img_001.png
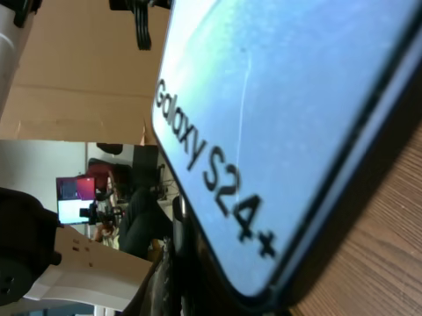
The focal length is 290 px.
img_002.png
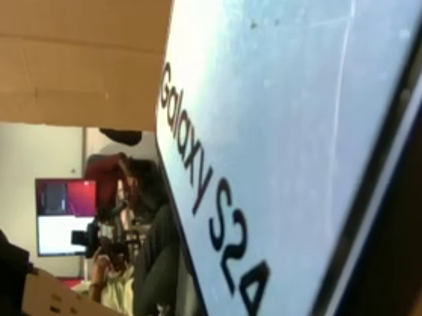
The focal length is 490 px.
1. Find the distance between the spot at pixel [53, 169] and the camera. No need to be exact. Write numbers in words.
Eleven feet.
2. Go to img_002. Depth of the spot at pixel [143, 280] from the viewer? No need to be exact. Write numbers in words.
Six feet.
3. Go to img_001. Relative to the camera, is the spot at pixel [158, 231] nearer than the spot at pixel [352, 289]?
Nope.
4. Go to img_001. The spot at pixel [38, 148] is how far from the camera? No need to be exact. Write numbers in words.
Ten feet.
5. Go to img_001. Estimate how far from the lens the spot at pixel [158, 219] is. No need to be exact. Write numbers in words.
Six feet.
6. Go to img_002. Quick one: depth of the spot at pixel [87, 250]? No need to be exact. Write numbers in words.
Eight feet.
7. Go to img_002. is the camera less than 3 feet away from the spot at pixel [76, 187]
Nope.
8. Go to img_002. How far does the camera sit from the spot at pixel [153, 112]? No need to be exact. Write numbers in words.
Three feet.
